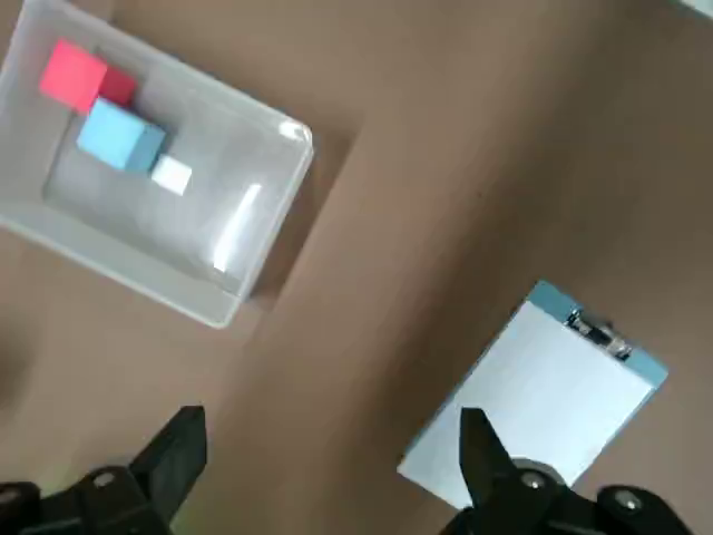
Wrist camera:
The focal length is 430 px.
Guess how far the spot at pixel (475, 70) is from the lens. Round it. Tell me briefly.

The depth of the spot at pixel (475, 70) is 53 cm.

At what distance from the camera does the spot at pixel (552, 328) appear? Round it. Answer in a sentence.

The spot at pixel (552, 328) has a depth from the camera of 57 cm.

Any idea how far the spot at pixel (475, 70) is from the spot at pixel (471, 175)? Round it. Answer in a sentence.

The distance separating the spot at pixel (475, 70) and the spot at pixel (471, 175) is roughly 13 cm.

In three-dimensional space, how far apart are the spot at pixel (494, 235) and the spot at pixel (552, 328)? Round it. Answer in a sentence.

distance from the spot at pixel (494, 235) to the spot at pixel (552, 328) is roughly 15 cm

From the camera, how far is the spot at pixel (113, 125)? Round it. Use a full sentence.

The camera's distance to the spot at pixel (113, 125) comes out to 49 cm.

